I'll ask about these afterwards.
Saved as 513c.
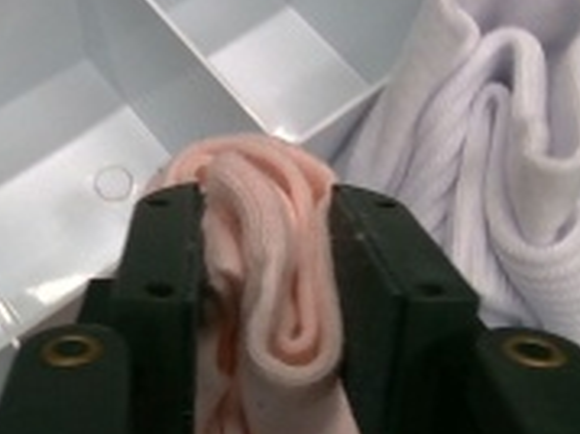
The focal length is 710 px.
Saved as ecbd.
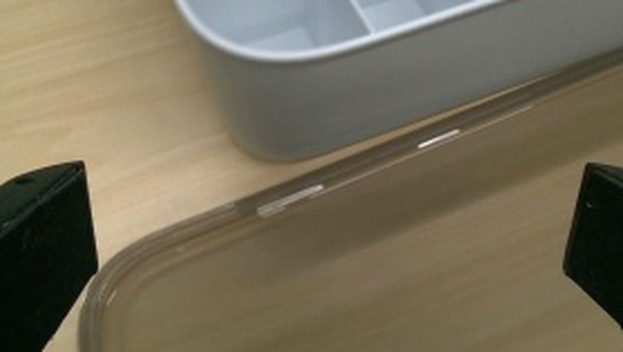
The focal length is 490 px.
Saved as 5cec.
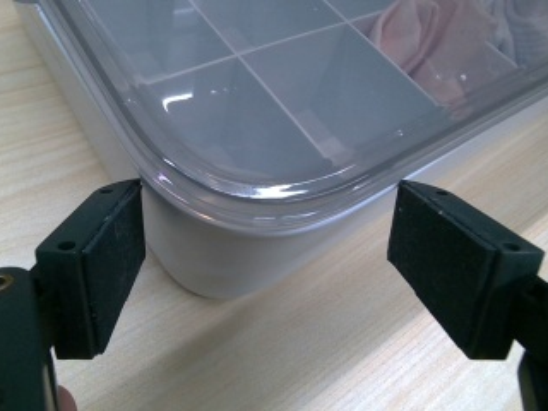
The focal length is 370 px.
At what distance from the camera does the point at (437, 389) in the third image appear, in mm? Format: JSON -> {"estimate_mm": 156}
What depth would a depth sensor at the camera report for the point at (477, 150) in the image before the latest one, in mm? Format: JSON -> {"estimate_mm": 218}
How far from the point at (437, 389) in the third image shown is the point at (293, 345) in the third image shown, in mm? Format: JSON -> {"estimate_mm": 62}
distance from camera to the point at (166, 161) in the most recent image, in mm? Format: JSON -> {"estimate_mm": 87}
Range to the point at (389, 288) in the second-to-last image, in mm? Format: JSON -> {"estimate_mm": 190}
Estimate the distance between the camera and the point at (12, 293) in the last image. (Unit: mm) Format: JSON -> {"estimate_mm": 60}
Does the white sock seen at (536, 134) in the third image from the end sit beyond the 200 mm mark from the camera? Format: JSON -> {"estimate": false}
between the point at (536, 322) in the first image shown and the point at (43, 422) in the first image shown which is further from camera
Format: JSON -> {"estimate": "point at (536, 322) in the first image shown"}
